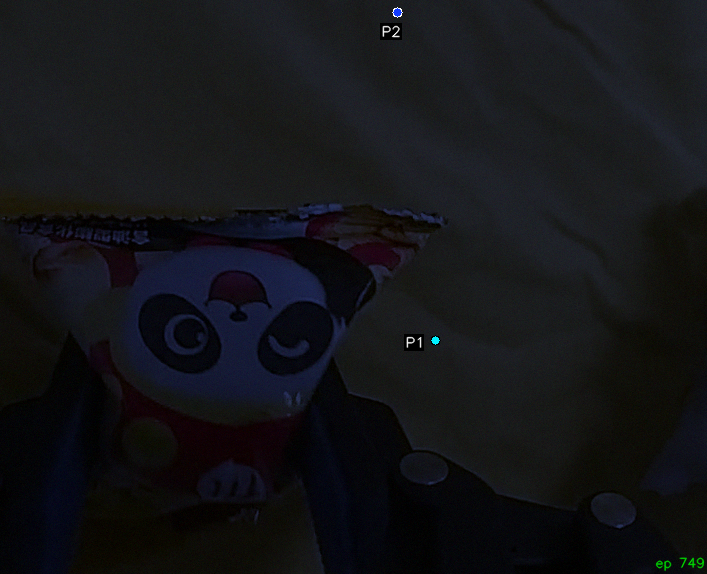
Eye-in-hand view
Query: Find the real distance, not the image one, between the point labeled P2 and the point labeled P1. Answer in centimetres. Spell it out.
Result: seven centimetres
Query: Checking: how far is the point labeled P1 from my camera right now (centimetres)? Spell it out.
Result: fourteen centimetres
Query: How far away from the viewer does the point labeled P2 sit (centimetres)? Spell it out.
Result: thirteen centimetres
